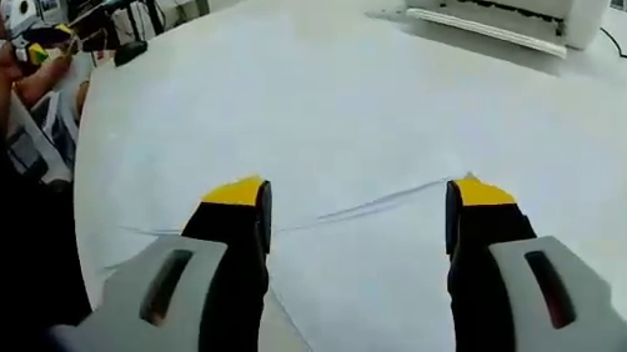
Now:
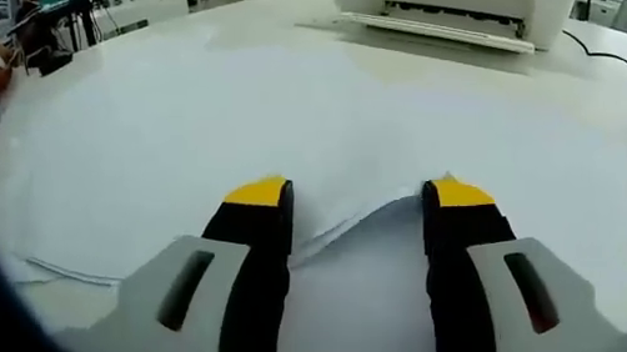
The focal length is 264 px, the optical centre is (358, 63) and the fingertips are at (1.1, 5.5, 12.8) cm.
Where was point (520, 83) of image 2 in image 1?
[551, 83]
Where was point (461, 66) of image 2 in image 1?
[504, 65]
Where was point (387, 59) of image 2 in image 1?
[438, 55]
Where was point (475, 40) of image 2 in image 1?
[518, 42]
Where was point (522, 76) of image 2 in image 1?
[557, 79]
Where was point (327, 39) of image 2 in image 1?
[384, 30]
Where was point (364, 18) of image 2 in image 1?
[425, 14]
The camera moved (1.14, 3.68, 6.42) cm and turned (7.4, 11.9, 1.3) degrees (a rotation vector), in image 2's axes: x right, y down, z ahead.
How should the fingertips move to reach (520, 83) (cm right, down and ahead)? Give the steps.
Match in image 1: (551, 83)
Lens distortion: too large to triangulate
Estimated depth: about 23.2 cm
Right of the camera: about 16.5 cm
Down from the camera: about 2.0 cm
From the fingertips = (right, down, depth) - fingertips = (16.5, 2.0, 23.2) - (1.1, 5.5, 12.8) = (15.4, -3.5, 10.4) cm
Is that point where the fingertips would close? no
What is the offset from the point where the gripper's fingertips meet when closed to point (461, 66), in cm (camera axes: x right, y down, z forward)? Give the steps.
Match in image 1: (504, 65)
Lens distortion: significant, but it mostly cancels in the depth
Corrected for the turn = (504, 65) rotated by (-7.4, -11.9, -1.3) degrees = (440, 95)
Shift in y = 95 - 66 = 29 px
Pixels from centre = 95 - 63 = 32 px
Depth = (focal length * move down - pixels from centre * move ahead) / shift = (264 * 3.68 - 32 * 6.42) / 29 = (971.52 - 205.44) / 29 = 766.08 / 29 = 26.4 cm
Right of the camera: about 10.9 cm
Down from the camera: about 0.3 cm
From the fingertips = (right, down, depth) - fingertips = (10.9, 0.3, 26.4) - (1.1, 5.5, 12.8) = (9.8, -5.2, 13.6) cm
Is that point where the fingertips would close? no
